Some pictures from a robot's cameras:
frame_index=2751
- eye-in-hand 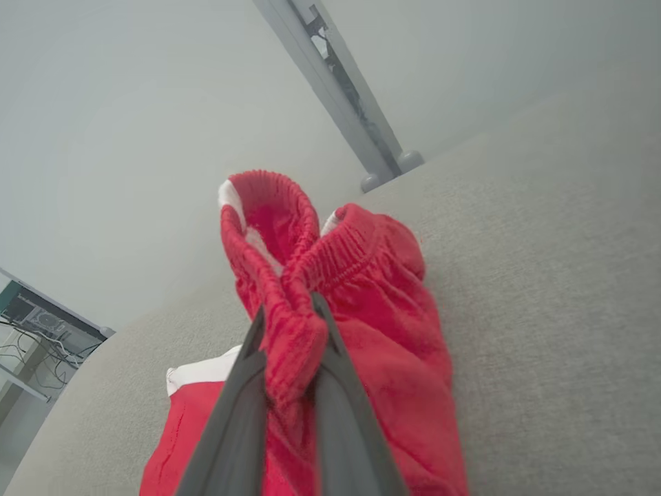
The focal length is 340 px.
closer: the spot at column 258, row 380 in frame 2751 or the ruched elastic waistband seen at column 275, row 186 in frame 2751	The spot at column 258, row 380 in frame 2751.
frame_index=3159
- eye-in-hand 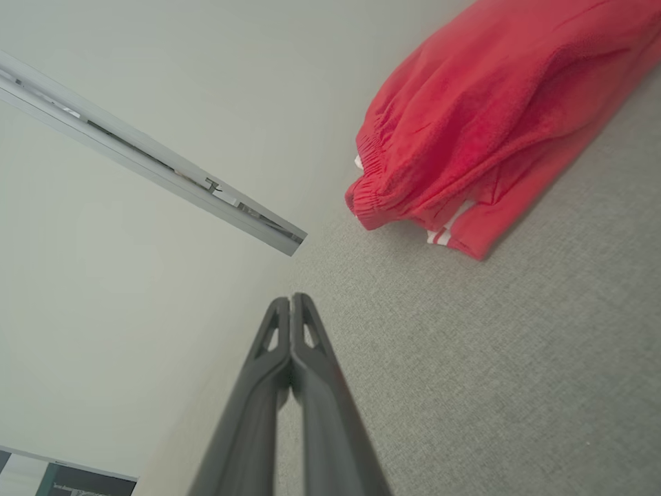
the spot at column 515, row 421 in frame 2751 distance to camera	14.1cm.
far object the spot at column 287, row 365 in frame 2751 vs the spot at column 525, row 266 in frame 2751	The spot at column 525, row 266 in frame 2751.
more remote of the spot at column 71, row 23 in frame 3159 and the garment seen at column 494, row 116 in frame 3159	The spot at column 71, row 23 in frame 3159.
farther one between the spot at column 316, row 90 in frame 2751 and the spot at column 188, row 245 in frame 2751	The spot at column 188, row 245 in frame 2751.
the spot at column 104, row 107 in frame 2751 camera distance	56.9cm.
